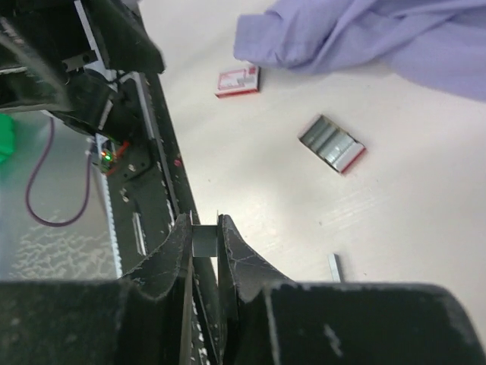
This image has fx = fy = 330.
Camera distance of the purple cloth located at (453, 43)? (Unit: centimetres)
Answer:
It's roughly 31.8 centimetres from the lens.
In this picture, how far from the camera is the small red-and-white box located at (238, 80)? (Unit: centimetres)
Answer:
Looks like 47.4 centimetres.
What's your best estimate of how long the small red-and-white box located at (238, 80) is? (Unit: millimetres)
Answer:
It measures roughly 63 millimetres.
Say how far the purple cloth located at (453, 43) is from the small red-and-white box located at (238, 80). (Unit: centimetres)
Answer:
Straight line: 25.1 centimetres.
